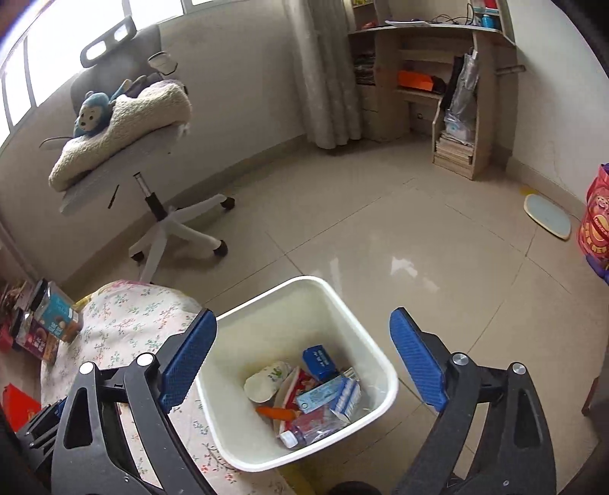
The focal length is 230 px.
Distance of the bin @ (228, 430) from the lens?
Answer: That's 22.0 centimeters.
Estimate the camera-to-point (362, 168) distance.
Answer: Maybe 107.1 centimeters.
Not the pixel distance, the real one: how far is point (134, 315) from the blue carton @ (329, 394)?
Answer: Straight line: 41.4 centimeters.
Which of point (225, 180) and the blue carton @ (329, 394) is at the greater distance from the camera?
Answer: Farther: point (225, 180)
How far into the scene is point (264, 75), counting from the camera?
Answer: The depth is 104.2 centimeters.
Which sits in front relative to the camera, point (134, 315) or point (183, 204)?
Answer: Point (134, 315) is closer.
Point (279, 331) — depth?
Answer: About 36.4 centimeters from the camera.
